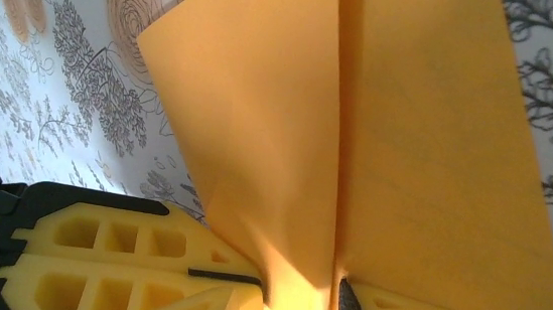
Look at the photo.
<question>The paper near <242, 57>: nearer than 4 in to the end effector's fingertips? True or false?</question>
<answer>true</answer>
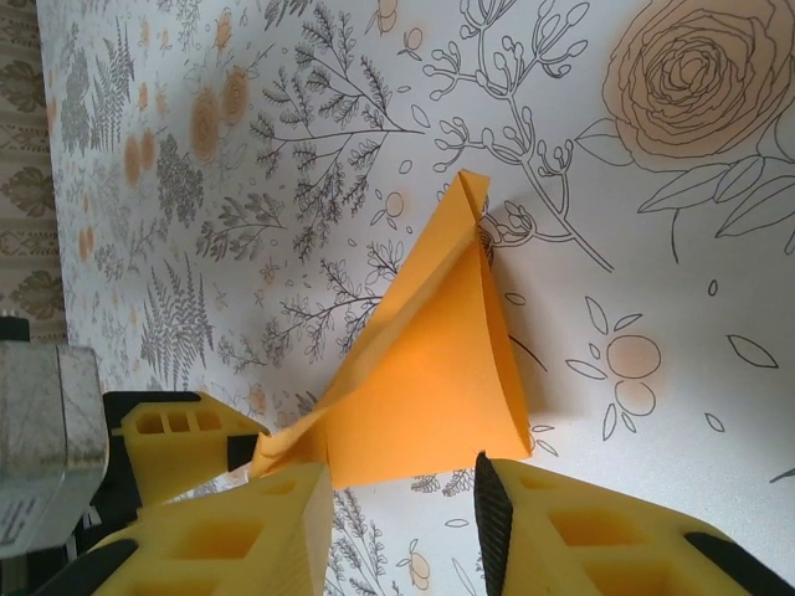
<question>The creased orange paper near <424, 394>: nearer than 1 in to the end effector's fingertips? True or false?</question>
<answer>false</answer>
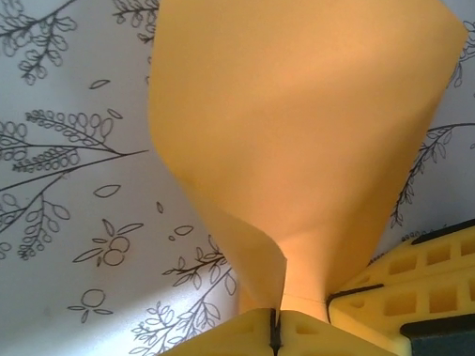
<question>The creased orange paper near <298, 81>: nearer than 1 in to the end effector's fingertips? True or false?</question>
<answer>false</answer>
